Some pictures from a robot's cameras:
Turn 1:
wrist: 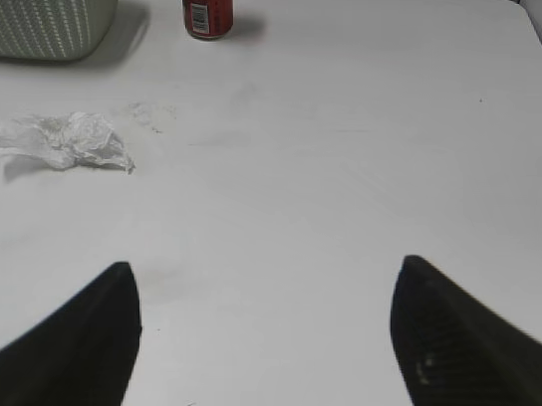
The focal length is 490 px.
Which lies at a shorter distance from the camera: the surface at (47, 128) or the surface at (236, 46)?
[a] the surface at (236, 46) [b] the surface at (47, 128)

b

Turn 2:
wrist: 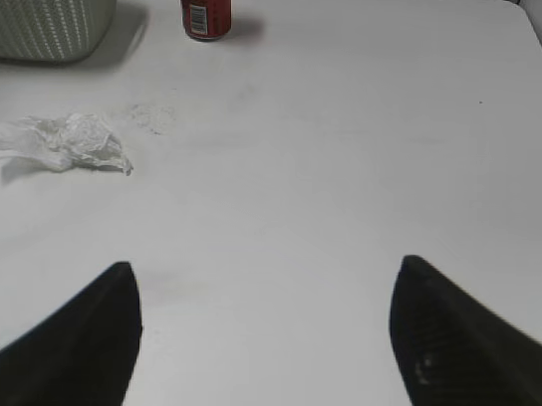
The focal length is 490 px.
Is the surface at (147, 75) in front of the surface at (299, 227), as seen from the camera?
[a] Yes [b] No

b

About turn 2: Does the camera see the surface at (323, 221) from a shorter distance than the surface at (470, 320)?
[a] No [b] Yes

a

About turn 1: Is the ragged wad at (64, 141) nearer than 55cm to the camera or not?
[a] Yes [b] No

a

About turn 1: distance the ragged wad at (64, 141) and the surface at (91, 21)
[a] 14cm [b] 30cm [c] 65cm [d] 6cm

a

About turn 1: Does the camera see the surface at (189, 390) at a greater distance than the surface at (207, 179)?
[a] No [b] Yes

a

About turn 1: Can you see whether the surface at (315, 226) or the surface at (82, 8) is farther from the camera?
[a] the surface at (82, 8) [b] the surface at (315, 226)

a

